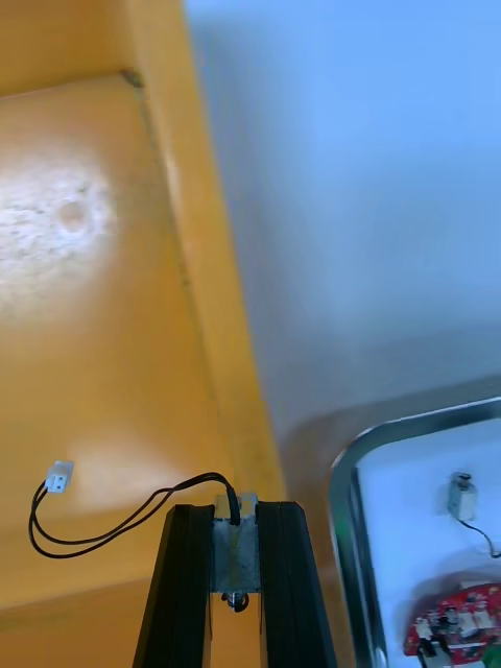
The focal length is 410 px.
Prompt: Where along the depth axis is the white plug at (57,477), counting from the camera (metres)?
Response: roughly 0.225 m

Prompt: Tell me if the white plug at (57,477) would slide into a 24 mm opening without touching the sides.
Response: yep

